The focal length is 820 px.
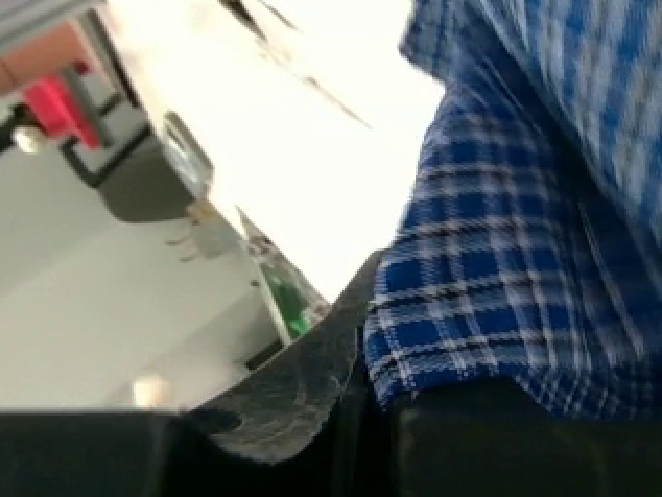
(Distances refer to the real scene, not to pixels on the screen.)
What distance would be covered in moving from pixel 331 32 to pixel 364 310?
0.347 metres

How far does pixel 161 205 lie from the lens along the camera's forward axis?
300.3 cm

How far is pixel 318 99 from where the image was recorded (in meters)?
0.522

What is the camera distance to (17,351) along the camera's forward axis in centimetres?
312.4

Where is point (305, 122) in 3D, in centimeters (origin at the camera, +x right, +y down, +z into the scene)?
(-1.7, -8.8, 57.2)

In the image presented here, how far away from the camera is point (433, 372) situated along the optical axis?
90 millimetres

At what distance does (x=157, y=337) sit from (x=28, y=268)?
0.532 meters

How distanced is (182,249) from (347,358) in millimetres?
3199

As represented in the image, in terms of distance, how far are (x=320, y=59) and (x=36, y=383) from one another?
2.884 metres

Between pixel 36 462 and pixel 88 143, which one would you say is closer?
pixel 36 462

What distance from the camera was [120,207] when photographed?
2937mm

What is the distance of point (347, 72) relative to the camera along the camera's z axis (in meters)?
0.450

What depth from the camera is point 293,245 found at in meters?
0.842

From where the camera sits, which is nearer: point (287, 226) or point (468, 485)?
point (468, 485)

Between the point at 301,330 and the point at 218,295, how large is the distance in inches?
90.86

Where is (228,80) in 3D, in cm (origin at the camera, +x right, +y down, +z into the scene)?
(-8.2, -13.7, 67.2)

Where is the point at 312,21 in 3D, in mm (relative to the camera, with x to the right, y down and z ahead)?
(-10, -124, 445)

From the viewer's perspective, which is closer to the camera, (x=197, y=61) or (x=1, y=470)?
(x=1, y=470)

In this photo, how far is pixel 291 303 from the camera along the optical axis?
980 millimetres

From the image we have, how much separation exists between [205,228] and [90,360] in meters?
0.631

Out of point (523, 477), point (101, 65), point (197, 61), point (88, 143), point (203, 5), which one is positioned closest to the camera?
point (523, 477)

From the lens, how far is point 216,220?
309.4 centimetres

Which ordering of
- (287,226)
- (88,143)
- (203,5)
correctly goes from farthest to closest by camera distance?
1. (88,143)
2. (287,226)
3. (203,5)
